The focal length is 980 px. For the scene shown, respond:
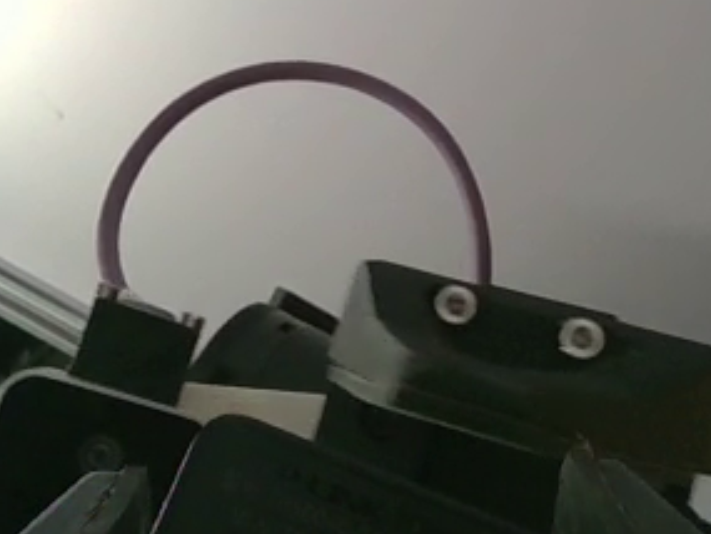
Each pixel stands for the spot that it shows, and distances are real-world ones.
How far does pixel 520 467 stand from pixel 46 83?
0.687m

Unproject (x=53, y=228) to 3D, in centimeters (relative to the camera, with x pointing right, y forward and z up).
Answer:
(-25.9, 83.7, 3.4)

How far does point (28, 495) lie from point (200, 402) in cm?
3.6

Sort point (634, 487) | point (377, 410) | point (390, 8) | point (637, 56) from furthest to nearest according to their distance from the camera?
1. point (390, 8)
2. point (637, 56)
3. point (377, 410)
4. point (634, 487)

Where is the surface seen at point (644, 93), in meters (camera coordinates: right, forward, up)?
(0.187, 0.623, 0.112)

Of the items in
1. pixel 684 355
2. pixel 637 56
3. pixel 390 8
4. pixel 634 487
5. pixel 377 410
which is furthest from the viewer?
pixel 390 8

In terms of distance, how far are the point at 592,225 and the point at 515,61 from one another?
125 mm

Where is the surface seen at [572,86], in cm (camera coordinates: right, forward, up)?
(14.3, 63.7, 11.9)

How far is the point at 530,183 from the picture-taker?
673 millimetres

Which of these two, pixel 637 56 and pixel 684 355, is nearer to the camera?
pixel 684 355

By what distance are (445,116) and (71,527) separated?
24.04 inches

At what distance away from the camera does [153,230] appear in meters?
0.795

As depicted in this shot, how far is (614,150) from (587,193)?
1.40 inches

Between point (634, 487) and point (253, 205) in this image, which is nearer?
point (634, 487)

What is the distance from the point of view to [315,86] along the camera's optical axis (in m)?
0.692

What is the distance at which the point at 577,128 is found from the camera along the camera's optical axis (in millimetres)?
646

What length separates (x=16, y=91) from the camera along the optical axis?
0.794 m

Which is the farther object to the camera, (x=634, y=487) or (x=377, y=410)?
(x=377, y=410)

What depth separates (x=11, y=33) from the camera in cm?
77.5

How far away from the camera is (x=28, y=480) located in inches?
7.27

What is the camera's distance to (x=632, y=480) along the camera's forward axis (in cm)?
8.8

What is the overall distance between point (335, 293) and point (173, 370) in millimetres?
557

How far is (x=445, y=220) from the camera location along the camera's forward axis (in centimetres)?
69.9
